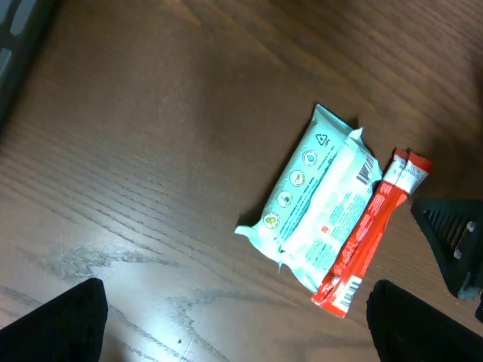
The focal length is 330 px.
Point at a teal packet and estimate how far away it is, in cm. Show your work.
Position in the image: (323, 191)
Edges: (275, 261), (360, 129)
Size in pixels = √((360 − 275)² + (261 − 129)²) = 157 px
Actual size ≈ 12.7 cm
Distance = focal length × actual size / size in pixels = 330 × 12.7 / 157 = 26.7 cm
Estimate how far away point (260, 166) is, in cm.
27.0
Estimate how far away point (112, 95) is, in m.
0.251
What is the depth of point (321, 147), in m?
0.254
